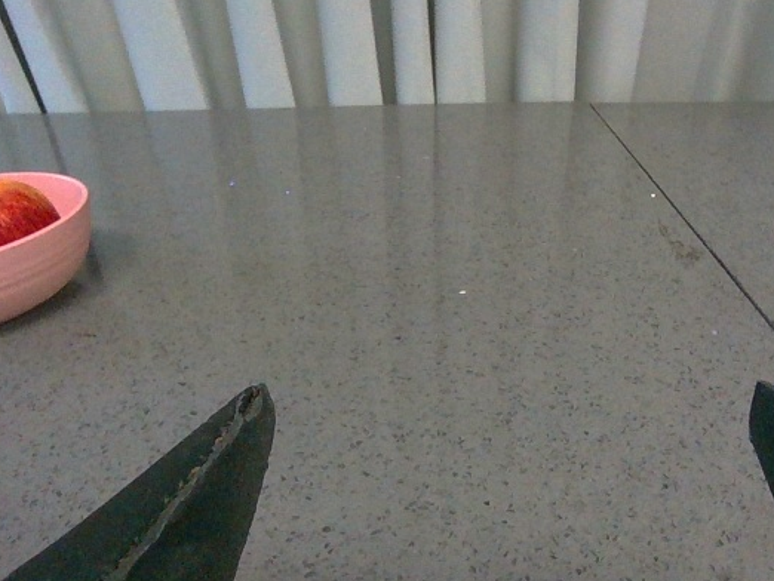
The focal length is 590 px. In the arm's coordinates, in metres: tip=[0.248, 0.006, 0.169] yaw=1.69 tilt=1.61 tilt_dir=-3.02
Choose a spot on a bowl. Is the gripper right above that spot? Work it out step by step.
Bowl: at (24, 266)
Going straight down, the gripper lands: below the image
Offset right in the image ≈ -0.226 m
Offset up in the image ≈ 0.183 m
Image right, in the arm's axes = (cos(yaw), sin(yaw)) = (cos(1.69), sin(1.69)) = (-0.119, 0.993)
Image up, in the arm's axes = (-sin(yaw), cos(yaw)) = (-0.993, -0.119)
Move = offset right · image right + offset up · image up = -0.226 · (-0.119, 0.993) + 0.183 · (-0.993, -0.119) = (-0.155, -0.246) m
Goal = tip + move = (0.248, 0.006) + (-0.155, -0.246) = (0.093, -0.240) m
Distance to move = √((-0.155)² + (-0.246)²) = 0.291 m
Lined up (within 0.02 m)? 0.291 ≥ 0.02, so no
